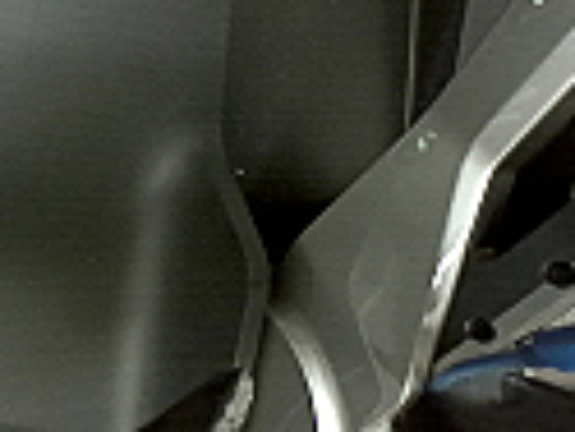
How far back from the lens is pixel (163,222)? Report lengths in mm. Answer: 172mm
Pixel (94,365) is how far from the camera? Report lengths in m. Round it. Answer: 0.17m
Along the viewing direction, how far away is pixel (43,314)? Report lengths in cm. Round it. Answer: 15cm
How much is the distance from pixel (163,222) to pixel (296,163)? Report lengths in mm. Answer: 110mm
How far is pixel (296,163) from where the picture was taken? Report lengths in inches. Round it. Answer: 10in
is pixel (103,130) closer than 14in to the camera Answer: Yes
